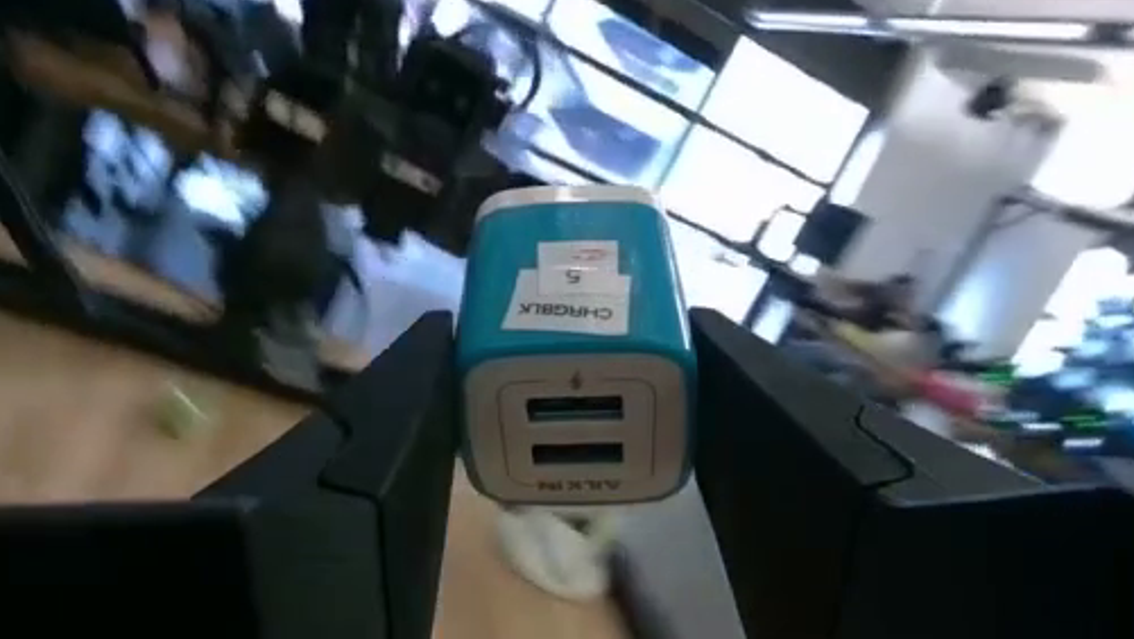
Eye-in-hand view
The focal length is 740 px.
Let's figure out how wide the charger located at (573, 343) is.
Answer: About 2.8 cm.
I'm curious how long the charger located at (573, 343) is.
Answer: About 4.6 cm.
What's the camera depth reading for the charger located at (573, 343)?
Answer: About 8.9 cm.
